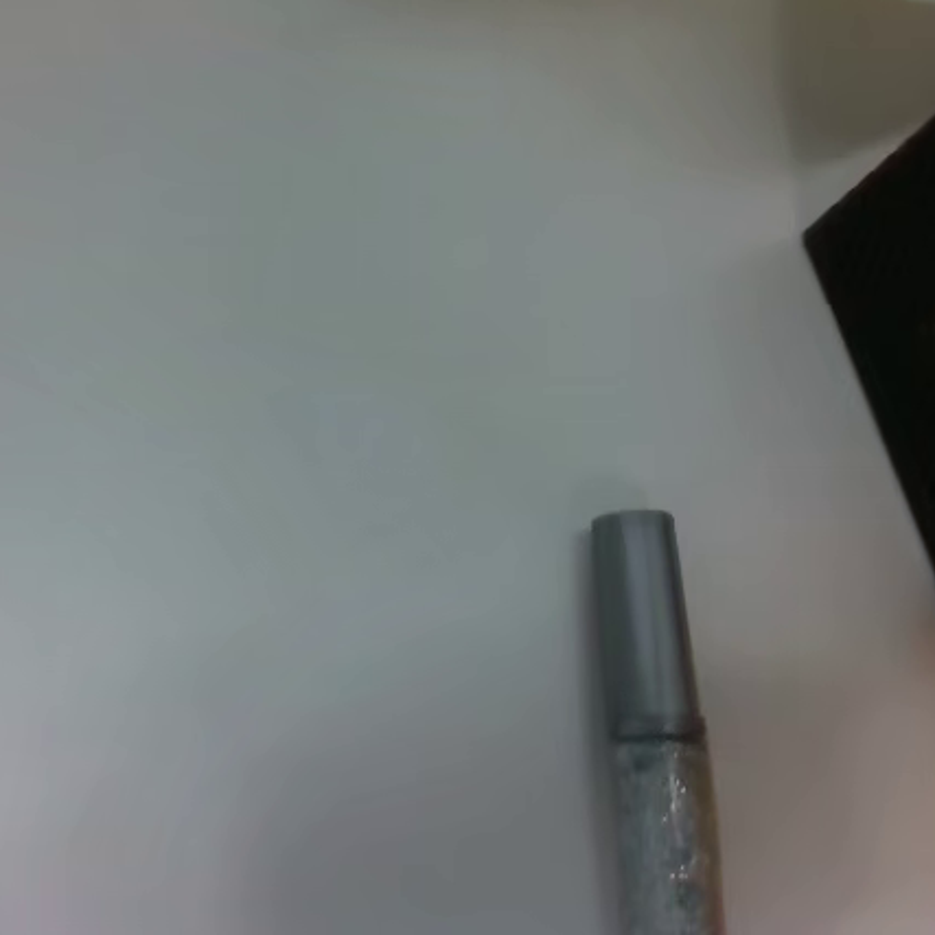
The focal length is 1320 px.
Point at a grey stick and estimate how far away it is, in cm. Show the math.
Position in the image: (666, 813)
Endpoints: (609, 728), (700, 721)
Span in the image = √((700 − 609)² + (728 − 721)²) = 91 px
True span ≈ 1.3 cm
Distance = focal length × true span / span in the image = 1320 × 1.3 / 91 = 18.9 cm
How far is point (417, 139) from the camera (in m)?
0.221
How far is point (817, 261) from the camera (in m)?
0.223
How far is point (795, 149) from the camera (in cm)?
23.1
